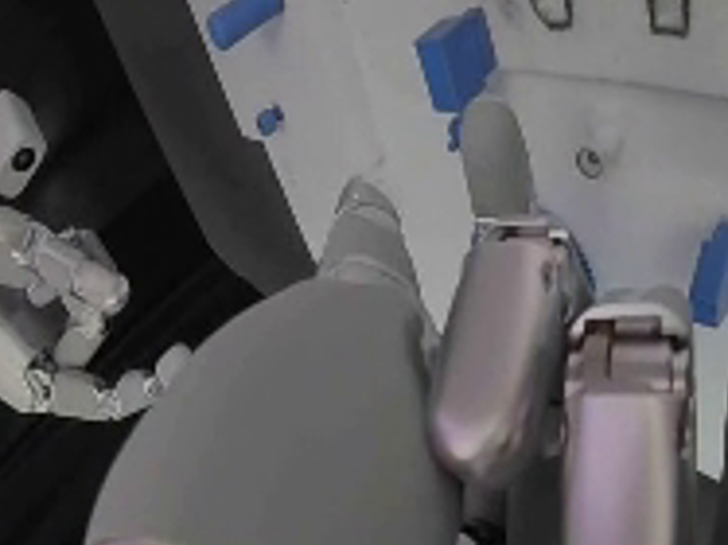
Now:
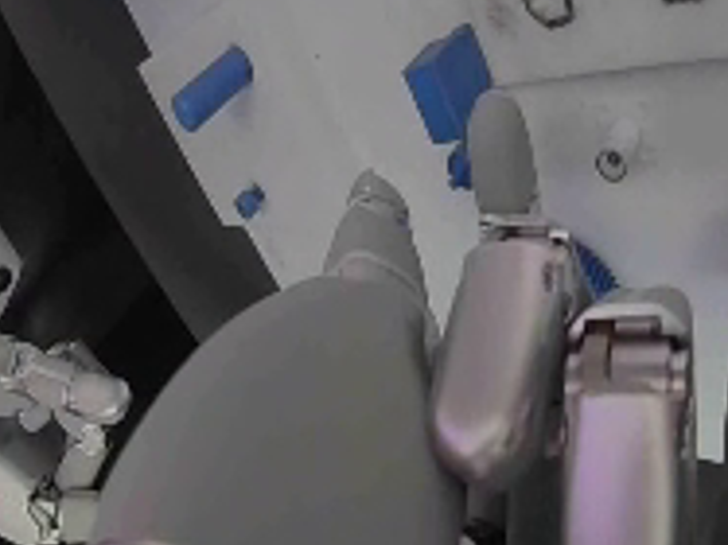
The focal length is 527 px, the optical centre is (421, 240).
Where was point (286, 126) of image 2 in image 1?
[309, 60]
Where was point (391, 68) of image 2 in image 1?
[407, 32]
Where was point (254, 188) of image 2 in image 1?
[275, 109]
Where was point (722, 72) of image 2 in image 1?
[699, 103]
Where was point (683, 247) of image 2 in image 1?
[649, 255]
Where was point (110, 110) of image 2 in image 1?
[146, 8]
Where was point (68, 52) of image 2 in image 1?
out of view
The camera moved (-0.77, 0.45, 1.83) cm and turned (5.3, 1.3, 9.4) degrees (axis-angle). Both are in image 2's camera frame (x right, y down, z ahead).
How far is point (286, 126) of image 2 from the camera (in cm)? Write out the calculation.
Same point in image 1: (309, 60)
Lens distortion: too large to triangulate
Depth by eye ≈ 22.5 cm
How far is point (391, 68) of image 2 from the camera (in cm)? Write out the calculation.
Same point in image 1: (407, 32)
Lens distortion: too large to triangulate
Depth by eye ≈ 18.8 cm
